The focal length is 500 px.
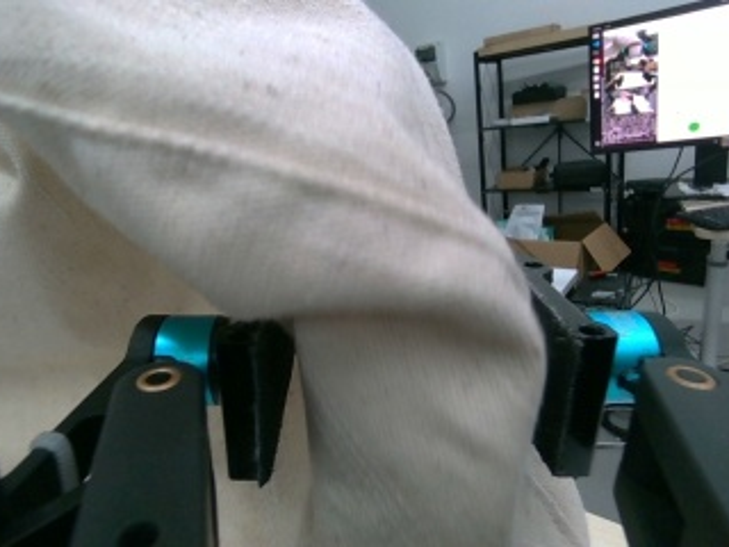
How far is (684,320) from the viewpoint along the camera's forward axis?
6.947ft

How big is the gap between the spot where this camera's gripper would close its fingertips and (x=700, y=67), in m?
1.610

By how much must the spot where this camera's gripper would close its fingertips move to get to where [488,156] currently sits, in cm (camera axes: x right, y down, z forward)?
(79.7, -76.8, 314.3)

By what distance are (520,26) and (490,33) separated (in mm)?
183

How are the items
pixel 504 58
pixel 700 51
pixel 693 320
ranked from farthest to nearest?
pixel 504 58 → pixel 693 320 → pixel 700 51

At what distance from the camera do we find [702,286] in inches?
92.86

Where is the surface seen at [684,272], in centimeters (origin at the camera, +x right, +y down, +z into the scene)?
(151.7, -0.5, 241.9)

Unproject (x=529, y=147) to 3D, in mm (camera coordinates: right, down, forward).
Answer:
(1046, -805, 3202)

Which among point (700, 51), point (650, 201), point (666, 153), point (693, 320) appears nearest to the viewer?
point (700, 51)

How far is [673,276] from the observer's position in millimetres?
2486

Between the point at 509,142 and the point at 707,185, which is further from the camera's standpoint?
the point at 509,142

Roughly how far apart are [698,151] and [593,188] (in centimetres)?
131.1

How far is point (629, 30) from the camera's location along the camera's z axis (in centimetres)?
139.8

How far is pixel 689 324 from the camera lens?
2062mm

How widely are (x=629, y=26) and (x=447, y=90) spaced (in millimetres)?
1964

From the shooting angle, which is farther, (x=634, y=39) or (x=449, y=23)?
(x=449, y=23)

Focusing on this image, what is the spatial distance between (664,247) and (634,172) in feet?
1.771

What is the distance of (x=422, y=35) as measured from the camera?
3.241 metres

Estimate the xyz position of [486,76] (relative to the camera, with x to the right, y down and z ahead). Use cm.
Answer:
(75.6, -123.0, 312.2)

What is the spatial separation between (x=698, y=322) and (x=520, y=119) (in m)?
1.465

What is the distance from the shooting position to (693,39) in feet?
4.362

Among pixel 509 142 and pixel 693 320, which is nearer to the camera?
pixel 693 320

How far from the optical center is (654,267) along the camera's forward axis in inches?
99.60

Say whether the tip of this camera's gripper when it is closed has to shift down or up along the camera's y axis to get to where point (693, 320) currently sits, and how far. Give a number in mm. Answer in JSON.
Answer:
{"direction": "down", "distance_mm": 187}

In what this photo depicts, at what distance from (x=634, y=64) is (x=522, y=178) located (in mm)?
1582

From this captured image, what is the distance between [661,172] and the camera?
2.724m
